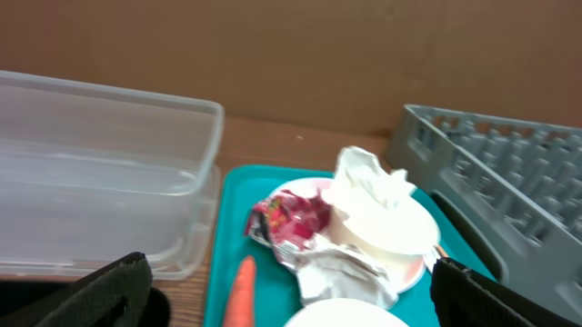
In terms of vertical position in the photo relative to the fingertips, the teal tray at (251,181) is further up.
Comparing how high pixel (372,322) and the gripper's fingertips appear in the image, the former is lower.
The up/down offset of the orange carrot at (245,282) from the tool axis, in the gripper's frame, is 0.13 m down.
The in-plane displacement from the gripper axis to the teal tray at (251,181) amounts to 0.06 m left and 0.13 m down.
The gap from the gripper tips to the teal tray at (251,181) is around 0.32 m.
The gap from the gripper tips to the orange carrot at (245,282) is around 0.18 m.
